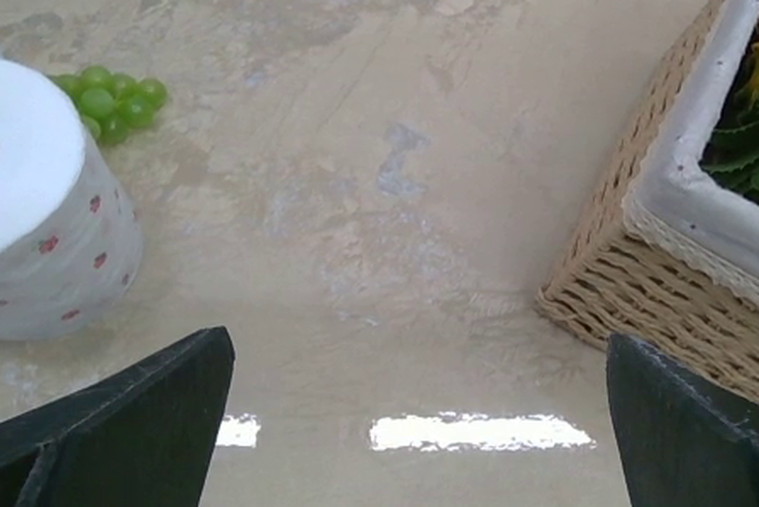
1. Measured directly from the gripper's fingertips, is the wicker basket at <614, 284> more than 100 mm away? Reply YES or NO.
YES
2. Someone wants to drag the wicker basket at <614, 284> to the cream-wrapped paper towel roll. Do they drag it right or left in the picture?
left
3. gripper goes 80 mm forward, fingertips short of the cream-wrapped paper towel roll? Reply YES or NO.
YES
